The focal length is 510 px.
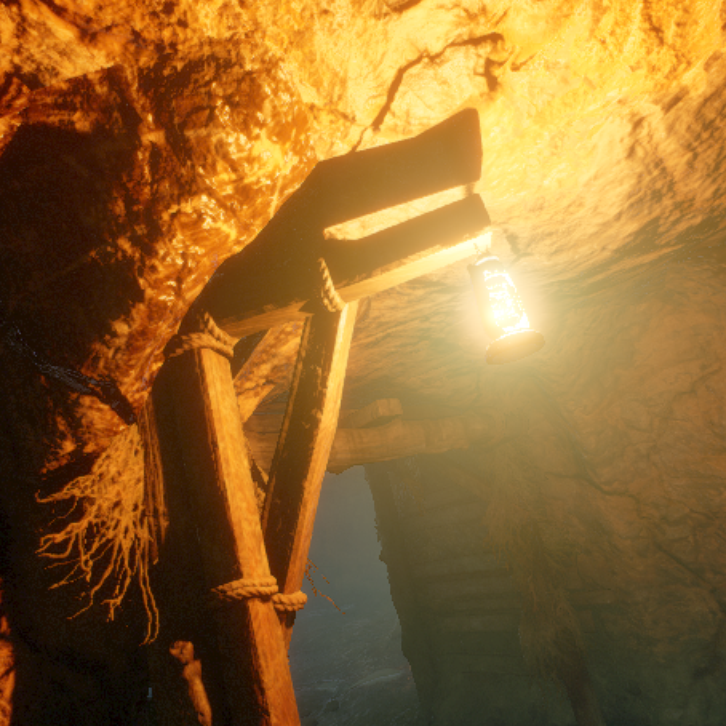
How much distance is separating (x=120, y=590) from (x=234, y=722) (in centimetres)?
75

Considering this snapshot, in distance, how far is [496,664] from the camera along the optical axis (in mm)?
6451

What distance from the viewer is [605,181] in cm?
257

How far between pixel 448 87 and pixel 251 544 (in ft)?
6.27

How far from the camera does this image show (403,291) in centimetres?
347

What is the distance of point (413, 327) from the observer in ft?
13.9

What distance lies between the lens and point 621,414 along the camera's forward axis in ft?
17.4

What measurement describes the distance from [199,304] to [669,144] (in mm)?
2282

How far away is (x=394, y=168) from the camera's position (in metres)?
2.28

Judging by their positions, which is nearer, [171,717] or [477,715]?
[171,717]

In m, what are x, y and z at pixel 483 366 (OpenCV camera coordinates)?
(1.35, 0.06, 5.58)

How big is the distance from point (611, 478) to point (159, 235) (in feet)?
16.8

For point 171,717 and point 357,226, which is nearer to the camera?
point 171,717

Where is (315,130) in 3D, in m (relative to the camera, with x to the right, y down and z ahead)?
(-0.17, -0.86, 2.01)

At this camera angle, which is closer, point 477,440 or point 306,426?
point 306,426

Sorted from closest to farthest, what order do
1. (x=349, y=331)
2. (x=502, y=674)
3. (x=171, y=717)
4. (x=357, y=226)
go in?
(x=171, y=717) < (x=349, y=331) < (x=357, y=226) < (x=502, y=674)

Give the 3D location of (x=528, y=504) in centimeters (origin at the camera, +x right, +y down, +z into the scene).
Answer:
(195, 167, 576)

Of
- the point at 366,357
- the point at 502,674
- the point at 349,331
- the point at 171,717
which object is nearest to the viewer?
the point at 171,717

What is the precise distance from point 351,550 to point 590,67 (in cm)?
2377

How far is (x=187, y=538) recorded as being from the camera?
6.70 feet

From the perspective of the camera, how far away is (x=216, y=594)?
6.22 feet

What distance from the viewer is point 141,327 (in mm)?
1966

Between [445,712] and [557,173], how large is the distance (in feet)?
24.0
